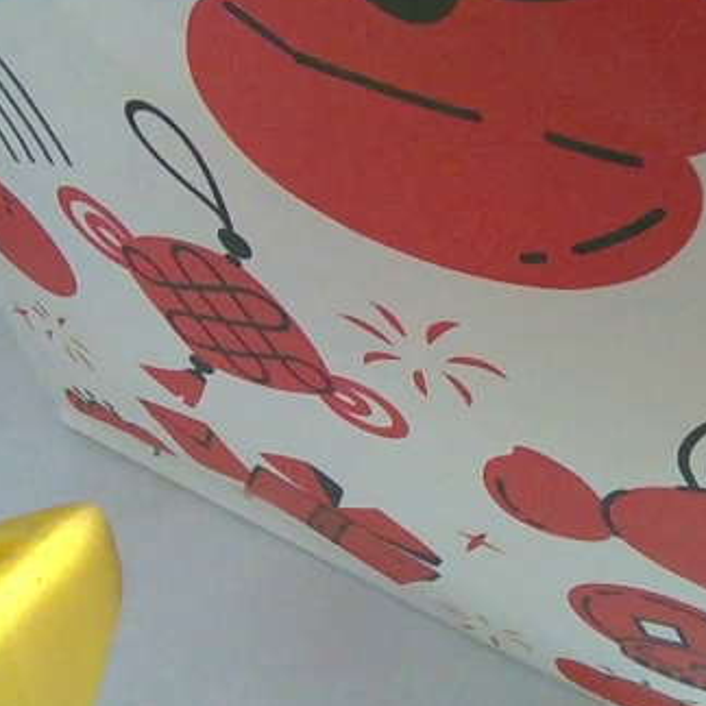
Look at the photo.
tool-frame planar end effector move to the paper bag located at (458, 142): 0cm to the right and 4cm up.
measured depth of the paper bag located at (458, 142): 9cm.
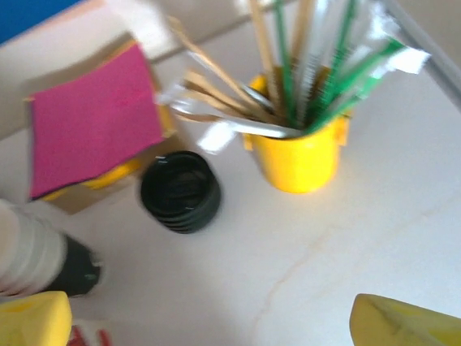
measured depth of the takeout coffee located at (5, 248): 28cm.
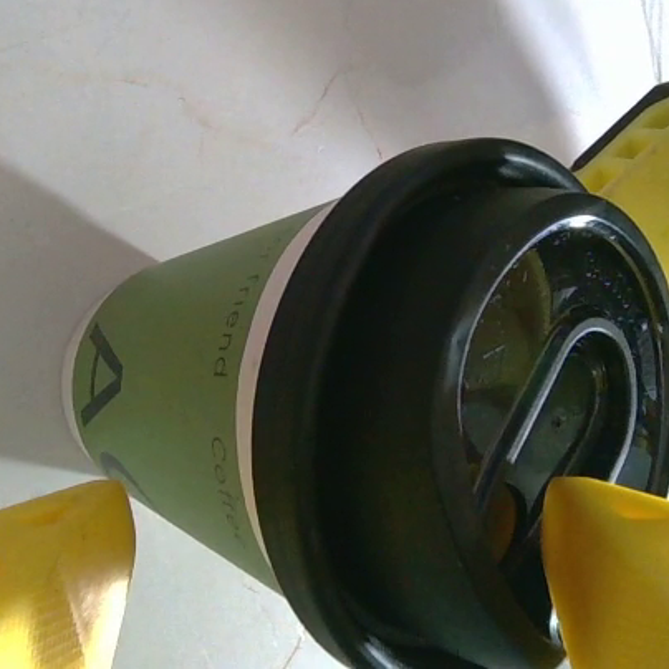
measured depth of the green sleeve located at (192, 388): 10cm.
